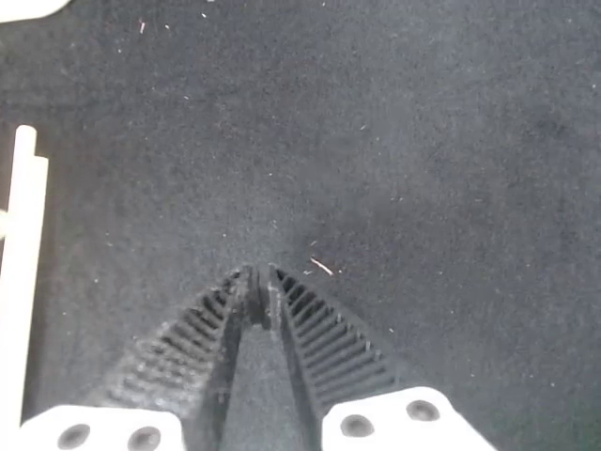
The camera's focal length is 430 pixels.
spatial distance the surface at column 264, row 241 to the surface at column 596, row 29: 14 centimeters
the surface at column 39, row 404 depth: 15 centimeters
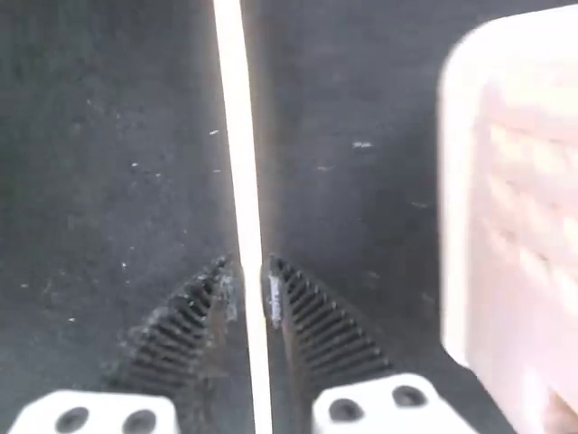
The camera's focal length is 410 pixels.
spatial distance the surface at column 381, row 374 to the surface at column 237, row 103: 9 centimeters
the surface at column 350, row 279 depth: 16 centimeters
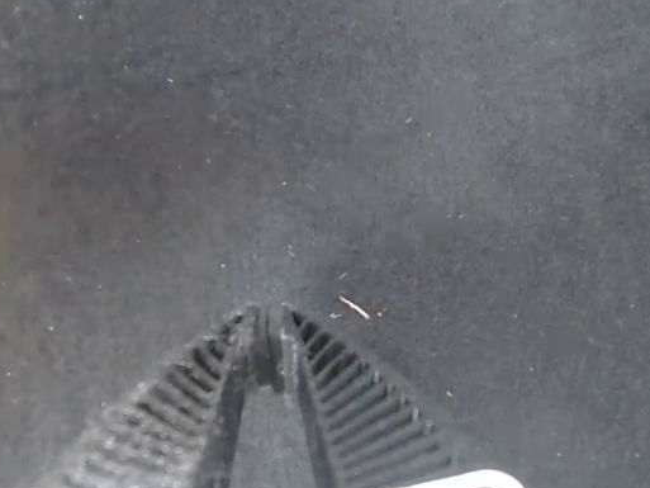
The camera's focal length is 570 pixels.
spatial distance the surface at column 586, row 283 to the surface at column 109, row 284: 12 centimeters
the surface at column 445, row 83 depth: 15 centimeters
